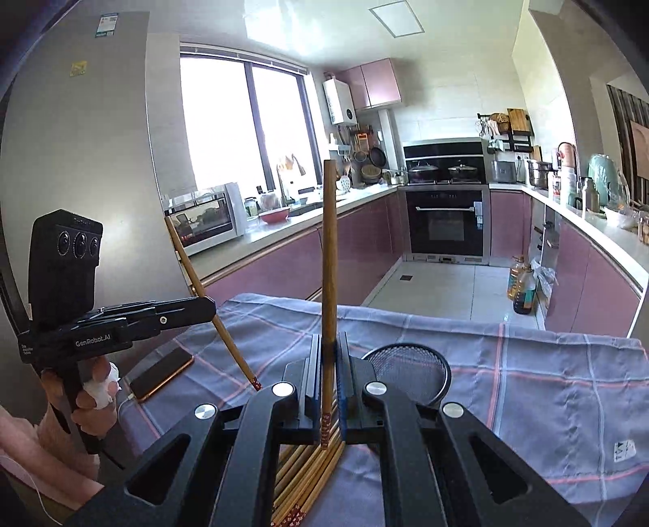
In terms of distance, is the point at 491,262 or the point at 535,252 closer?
the point at 535,252

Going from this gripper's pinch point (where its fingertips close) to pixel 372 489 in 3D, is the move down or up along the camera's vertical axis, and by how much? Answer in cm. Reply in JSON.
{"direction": "down", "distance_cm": 16.6}

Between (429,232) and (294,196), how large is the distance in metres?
1.356

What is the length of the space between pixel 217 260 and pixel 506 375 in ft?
2.774

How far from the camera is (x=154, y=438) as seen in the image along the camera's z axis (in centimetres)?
24.4

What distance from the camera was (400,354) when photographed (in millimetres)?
342

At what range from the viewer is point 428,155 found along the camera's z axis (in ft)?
7.466

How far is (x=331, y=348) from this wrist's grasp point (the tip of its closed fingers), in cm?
2.2

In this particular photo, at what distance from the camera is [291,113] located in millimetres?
1983

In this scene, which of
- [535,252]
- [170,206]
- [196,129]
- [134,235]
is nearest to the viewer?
[134,235]

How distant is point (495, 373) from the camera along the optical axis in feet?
0.845

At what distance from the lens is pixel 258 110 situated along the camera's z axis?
162.0 cm

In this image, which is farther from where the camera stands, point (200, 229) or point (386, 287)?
point (386, 287)

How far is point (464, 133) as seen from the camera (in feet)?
6.696

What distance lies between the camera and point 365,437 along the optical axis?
0.217 feet

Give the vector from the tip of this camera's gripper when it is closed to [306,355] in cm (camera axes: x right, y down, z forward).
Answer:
(-3.1, 8.4, 25.9)

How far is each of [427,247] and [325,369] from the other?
251.1 centimetres

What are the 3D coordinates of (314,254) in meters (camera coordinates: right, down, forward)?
(-0.055, -0.132, 1.251)

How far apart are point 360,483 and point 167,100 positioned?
1.698m

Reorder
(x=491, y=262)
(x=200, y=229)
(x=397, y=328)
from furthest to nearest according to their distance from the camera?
(x=491, y=262) → (x=200, y=229) → (x=397, y=328)

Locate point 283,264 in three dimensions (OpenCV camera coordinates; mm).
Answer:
(-181, -71, 1069)

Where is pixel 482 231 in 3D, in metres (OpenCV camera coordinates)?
(1.463, -0.460, 1.959)

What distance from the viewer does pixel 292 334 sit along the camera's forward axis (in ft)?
1.501

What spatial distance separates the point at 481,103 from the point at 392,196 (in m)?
1.581

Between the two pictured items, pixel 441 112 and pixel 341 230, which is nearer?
pixel 341 230

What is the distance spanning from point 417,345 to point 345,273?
1.208 m

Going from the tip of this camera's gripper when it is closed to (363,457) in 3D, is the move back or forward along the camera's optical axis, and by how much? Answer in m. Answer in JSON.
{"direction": "forward", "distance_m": 0.084}
